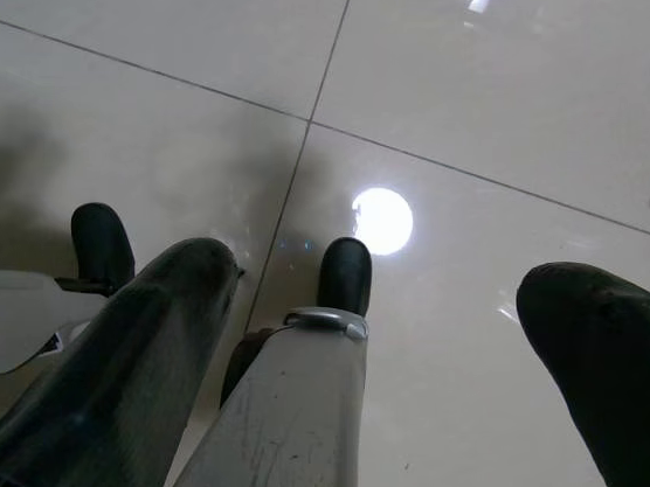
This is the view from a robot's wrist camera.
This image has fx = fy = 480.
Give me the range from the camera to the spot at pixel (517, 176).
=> 608 millimetres
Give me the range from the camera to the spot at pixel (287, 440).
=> 167 millimetres
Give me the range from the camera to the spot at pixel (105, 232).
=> 657 millimetres
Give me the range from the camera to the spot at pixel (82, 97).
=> 632 millimetres
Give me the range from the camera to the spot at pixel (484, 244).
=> 639 millimetres
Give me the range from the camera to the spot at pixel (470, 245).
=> 646 millimetres
